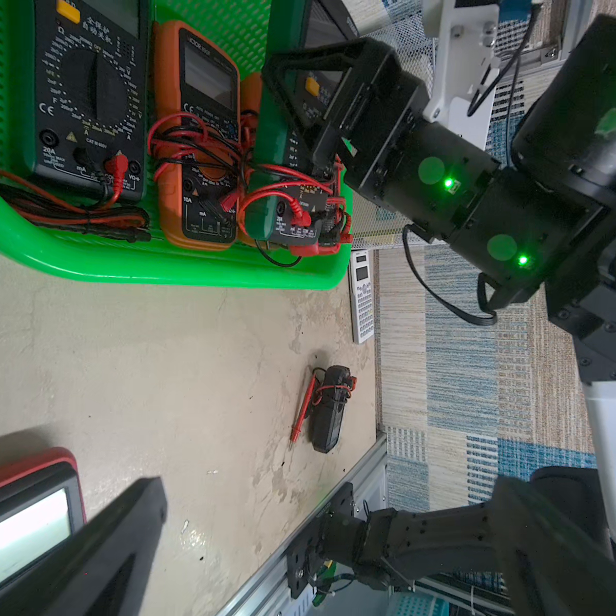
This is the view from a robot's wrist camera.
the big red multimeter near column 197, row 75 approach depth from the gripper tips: 28 cm
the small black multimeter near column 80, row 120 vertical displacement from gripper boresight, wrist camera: Up 8 cm
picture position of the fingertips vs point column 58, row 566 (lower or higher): Higher
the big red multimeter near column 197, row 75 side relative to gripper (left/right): Left
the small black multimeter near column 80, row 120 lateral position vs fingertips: Left 16 cm
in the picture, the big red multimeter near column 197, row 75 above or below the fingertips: Above
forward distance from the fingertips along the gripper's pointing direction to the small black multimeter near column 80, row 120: 19 cm
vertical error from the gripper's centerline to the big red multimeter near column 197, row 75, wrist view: Up 11 cm
